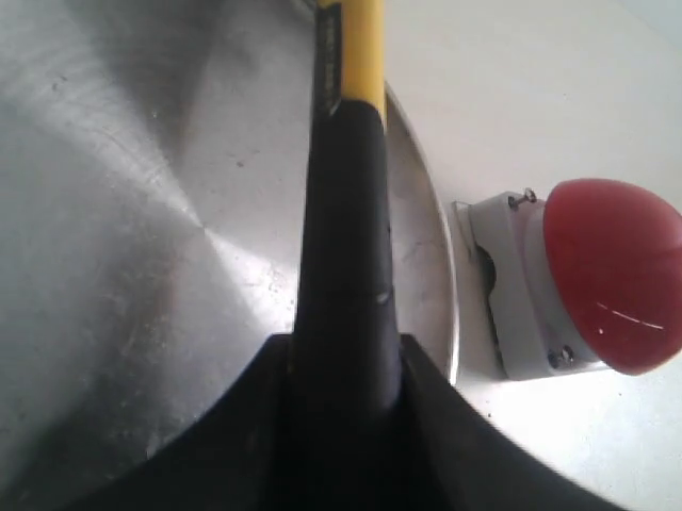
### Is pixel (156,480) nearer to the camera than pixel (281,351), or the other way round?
pixel (156,480)

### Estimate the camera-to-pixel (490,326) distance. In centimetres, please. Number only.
23.8

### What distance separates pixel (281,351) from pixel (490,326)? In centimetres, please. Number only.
16.1

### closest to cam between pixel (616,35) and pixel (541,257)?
pixel (541,257)

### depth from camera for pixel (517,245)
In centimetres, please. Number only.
22.9

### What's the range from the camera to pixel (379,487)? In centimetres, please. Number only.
6.2

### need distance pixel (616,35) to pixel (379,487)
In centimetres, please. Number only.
57.1

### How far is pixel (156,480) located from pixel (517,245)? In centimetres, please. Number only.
19.6

